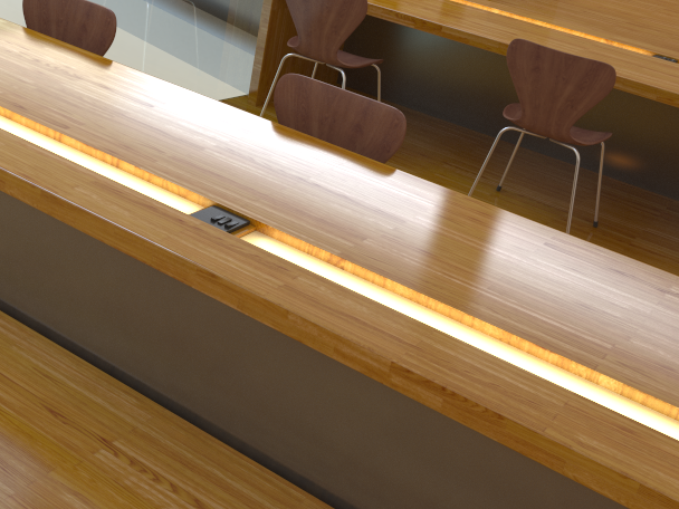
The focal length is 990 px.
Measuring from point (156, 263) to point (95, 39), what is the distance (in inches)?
53.3

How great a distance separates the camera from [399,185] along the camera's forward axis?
7.32 ft

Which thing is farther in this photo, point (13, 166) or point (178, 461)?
point (13, 166)

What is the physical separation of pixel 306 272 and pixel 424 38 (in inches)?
127

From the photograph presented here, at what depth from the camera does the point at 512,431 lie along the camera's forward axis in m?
1.48

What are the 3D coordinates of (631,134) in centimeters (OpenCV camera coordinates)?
(127, -53, 440)

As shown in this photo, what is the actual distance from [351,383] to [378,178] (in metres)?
0.73

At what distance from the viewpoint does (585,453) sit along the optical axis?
143 cm

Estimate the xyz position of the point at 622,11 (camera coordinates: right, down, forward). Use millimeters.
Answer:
(1800, -1551, 6381)

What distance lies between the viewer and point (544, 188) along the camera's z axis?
422cm

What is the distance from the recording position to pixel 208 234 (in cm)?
182

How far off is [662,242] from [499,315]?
2357 millimetres

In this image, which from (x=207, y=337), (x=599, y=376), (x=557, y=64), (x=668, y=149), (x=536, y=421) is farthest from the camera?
(x=668, y=149)

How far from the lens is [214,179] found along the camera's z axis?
6.78ft

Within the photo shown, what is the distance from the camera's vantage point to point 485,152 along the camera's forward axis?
450 centimetres

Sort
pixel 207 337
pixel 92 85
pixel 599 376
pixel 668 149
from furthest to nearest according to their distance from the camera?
pixel 668 149 → pixel 92 85 → pixel 207 337 → pixel 599 376

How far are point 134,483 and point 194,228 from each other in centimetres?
47

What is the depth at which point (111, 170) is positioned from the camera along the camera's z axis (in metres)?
2.06

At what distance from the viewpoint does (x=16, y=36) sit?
2.73 meters

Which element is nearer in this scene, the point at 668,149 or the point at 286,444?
the point at 286,444

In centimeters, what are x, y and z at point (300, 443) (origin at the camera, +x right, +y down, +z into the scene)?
(-7, 32, 172)

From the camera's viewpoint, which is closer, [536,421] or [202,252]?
[536,421]

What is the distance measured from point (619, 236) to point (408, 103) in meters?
1.43
